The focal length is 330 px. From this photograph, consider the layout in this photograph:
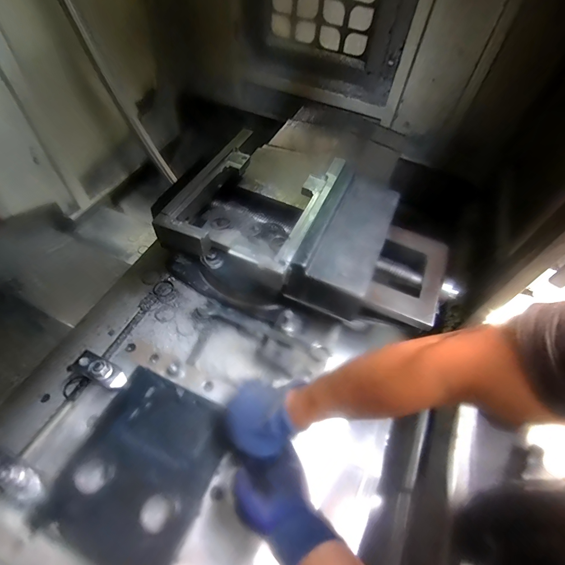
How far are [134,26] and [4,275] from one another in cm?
113.8

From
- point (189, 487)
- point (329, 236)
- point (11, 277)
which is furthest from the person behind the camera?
point (11, 277)

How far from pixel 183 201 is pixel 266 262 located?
210 mm

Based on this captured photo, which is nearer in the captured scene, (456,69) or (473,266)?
(456,69)

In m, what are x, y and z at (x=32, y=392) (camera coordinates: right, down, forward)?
(-0.446, 0.196, 0.590)

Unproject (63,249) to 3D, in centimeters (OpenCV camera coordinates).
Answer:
(-77.0, -11.5, 116.2)

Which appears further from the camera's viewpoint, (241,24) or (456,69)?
(241,24)

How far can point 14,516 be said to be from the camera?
0.465 m

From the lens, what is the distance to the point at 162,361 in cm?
63.4

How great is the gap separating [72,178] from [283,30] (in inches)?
41.48

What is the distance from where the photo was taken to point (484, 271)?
1439 millimetres

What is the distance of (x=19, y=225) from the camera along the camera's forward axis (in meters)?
1.169

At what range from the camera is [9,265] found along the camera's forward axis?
1.107 m

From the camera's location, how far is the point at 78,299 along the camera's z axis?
104.1 centimetres

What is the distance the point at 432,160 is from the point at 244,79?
97.1cm

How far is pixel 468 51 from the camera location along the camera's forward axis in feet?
3.932

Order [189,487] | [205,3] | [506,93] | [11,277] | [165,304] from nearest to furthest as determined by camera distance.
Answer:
1. [189,487]
2. [165,304]
3. [11,277]
4. [506,93]
5. [205,3]

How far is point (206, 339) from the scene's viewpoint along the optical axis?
26.68 inches

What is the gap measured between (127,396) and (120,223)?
117.5 cm

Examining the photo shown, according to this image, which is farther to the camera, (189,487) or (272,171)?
(272,171)

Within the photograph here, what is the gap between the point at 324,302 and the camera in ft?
2.020

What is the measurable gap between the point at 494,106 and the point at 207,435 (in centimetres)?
155.2

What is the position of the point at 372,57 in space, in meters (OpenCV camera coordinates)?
(0.362, -0.907, 1.336)
